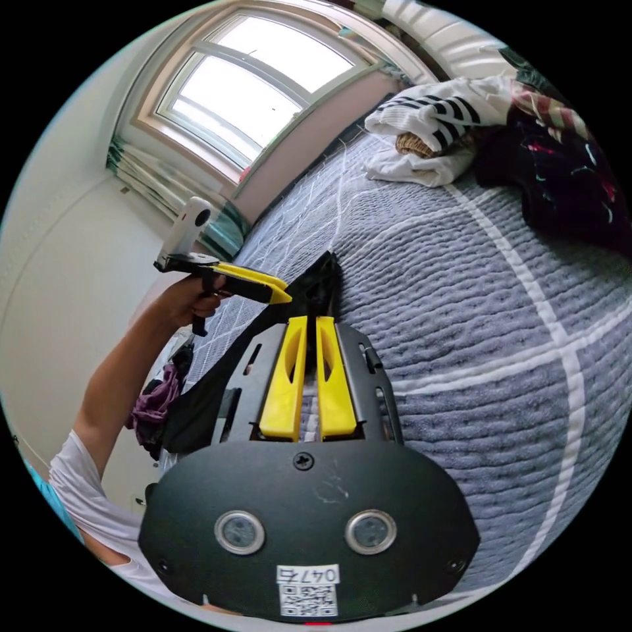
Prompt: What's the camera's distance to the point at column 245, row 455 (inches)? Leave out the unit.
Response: 2

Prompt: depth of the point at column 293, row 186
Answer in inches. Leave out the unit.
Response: 52

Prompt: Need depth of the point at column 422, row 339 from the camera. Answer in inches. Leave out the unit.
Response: 5

